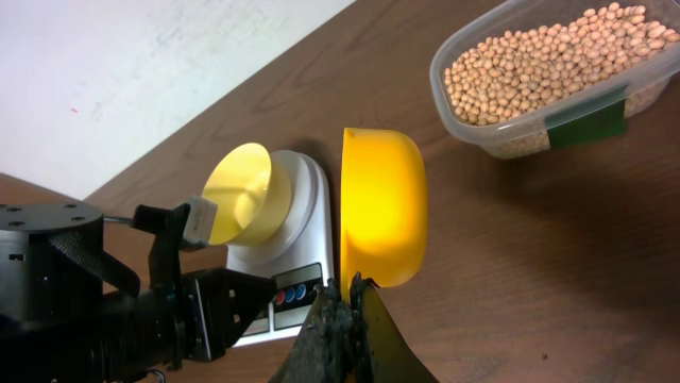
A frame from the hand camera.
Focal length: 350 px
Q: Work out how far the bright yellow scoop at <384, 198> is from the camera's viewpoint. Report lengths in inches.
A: About 4.3 in
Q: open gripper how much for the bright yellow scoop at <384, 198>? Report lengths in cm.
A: About 2.9 cm
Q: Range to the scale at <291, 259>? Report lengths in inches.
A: About 14.4 in
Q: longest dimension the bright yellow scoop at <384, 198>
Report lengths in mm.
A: About 55 mm
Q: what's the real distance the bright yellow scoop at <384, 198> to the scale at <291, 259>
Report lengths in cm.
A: About 27.2 cm
